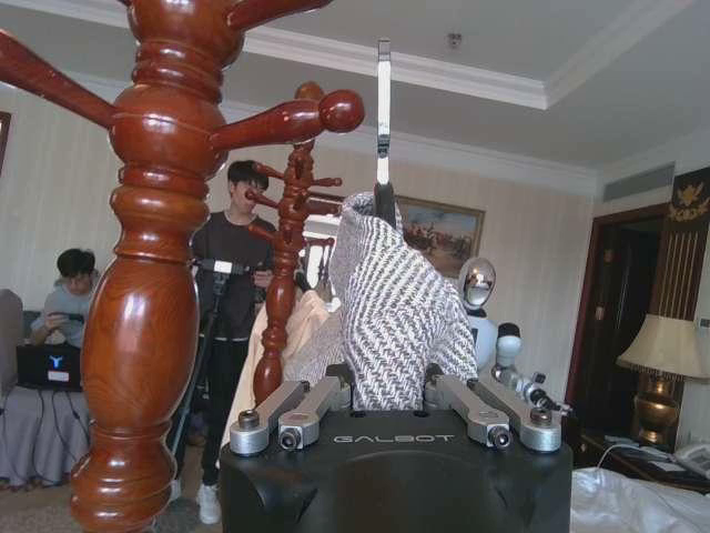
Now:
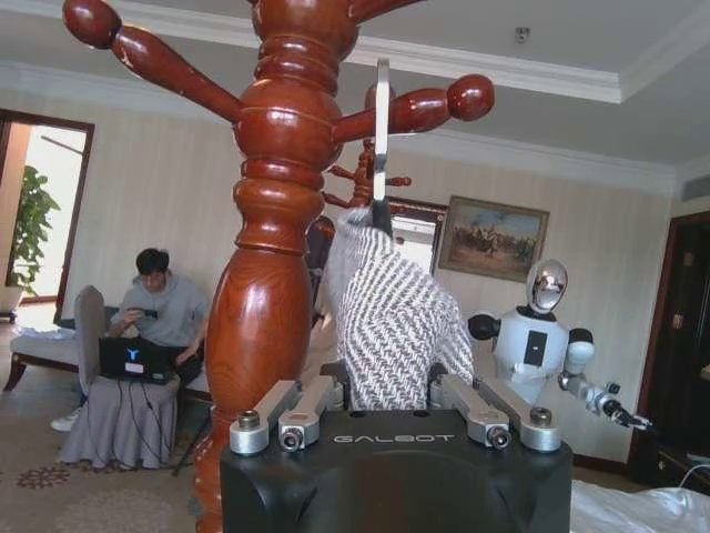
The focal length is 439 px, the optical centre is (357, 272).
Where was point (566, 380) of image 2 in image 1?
[499, 372]
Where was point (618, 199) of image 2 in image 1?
[547, 199]
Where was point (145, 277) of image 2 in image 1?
[69, 279]
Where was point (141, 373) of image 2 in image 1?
[66, 382]
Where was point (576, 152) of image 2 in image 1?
[509, 154]
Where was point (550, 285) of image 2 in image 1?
[480, 283]
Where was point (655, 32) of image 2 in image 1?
[573, 45]
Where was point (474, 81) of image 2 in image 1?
[343, 95]
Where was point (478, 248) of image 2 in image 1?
[419, 246]
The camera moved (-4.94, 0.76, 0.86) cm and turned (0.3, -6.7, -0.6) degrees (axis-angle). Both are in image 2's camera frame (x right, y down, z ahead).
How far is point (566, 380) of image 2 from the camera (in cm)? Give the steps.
Match in image 1: (499, 372)
Lens distortion: small
With the camera's turn undone = (499, 372) rotated by (-0.3, 6.7, 0.6) degrees = (557, 381)
Parallax in x = 557 - 566 = -9 px, too small to triangulate
Estimated depth ≈ 198.6 cm
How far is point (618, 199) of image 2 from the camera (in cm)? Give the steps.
Match in image 1: (547, 199)
Lens distortion: small
With the camera's turn undone = (547, 199) rotated by (-0.3, 6.7, 0.6) degrees = (612, 199)
Parallax in x = 612 - 618 = -6 px, too small to triangulate
Estimated depth ≈ 356.0 cm
